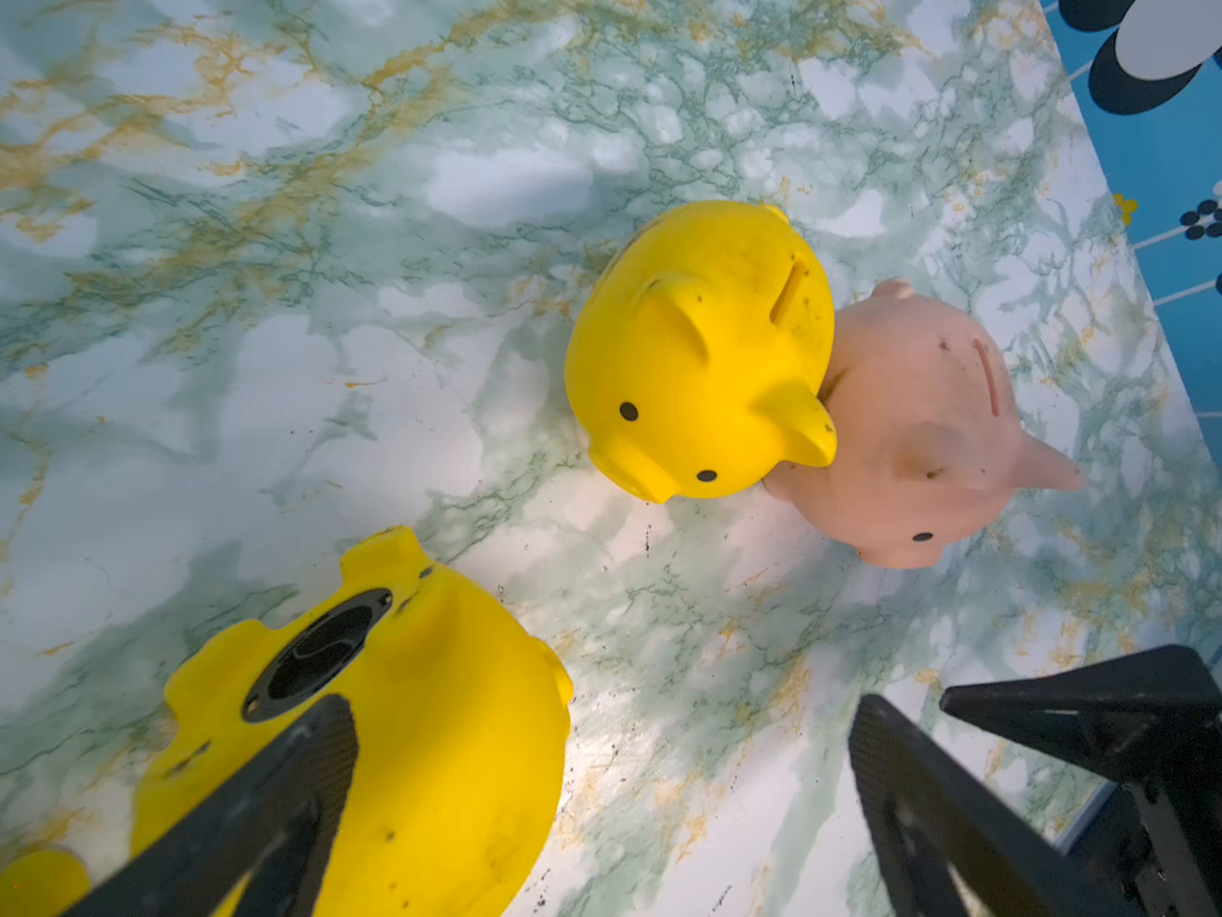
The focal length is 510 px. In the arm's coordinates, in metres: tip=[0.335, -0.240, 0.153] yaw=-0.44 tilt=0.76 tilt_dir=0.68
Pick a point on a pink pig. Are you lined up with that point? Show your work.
Pink pig: pixel (930, 429)
Spot straight below the gripper: (528, 668)
Error right in the picture ≈ 0.155 m
Error up in the picture ≈ 0.070 m
Picture right, in the arm's axes = (cos(yaw), sin(yaw)) = (cos(-0.44), sin(-0.44)) = (0.905, -0.426)
Picture up, in the arm's axes = (-sin(yaw), cos(yaw)) = (0.426, 0.905)
Move = error right × picture right + error up × picture up = 0.155 × (0.905, -0.426) + 0.070 × (0.426, 0.905) = (0.170, -0.003) m
Goal = tip + move = (0.335, -0.240) + (0.170, -0.003) = (0.505, -0.243) m
Distance to move = √(0.170² + (-0.003)²) = 0.170 m
Lined up (within 0.02 m)? 0.170 ≥ 0.02, so no
